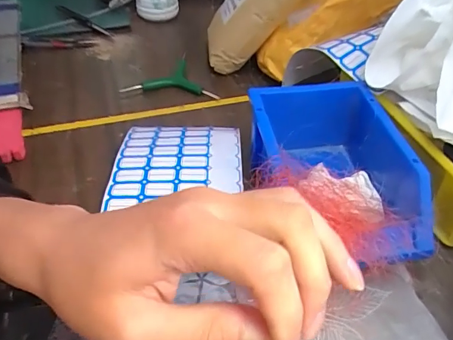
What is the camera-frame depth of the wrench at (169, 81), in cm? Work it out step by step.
Edge pixels: (119, 91), (220, 97)
True size across the view ≈ 13.3 cm
Size in the image = √((220 - 119)² + (97 - 91)²) = 101 px
Focal length ≈ 420 px
Depth = focal length · true size / size in the image = 420 · 13.3 / 101 = 55.3 cm
